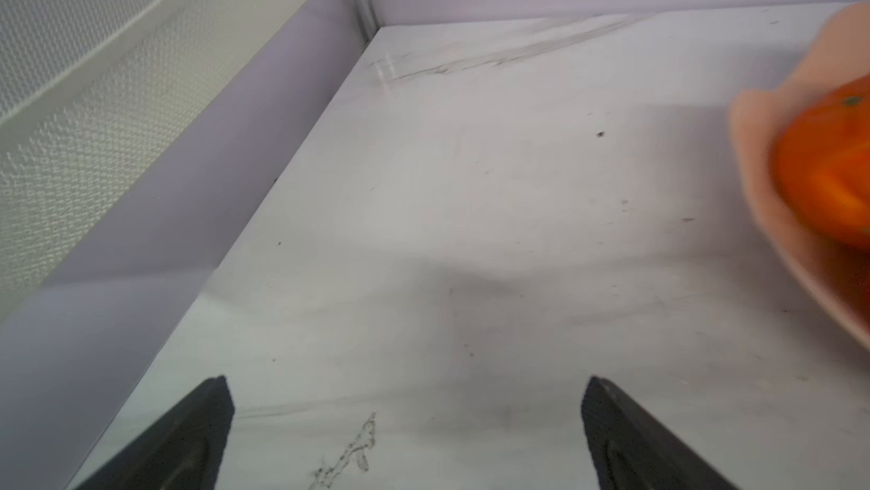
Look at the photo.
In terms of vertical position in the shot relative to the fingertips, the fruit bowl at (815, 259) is further up.
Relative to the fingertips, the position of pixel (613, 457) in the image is lower.
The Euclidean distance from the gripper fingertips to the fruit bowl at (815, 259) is 19 centimeters.
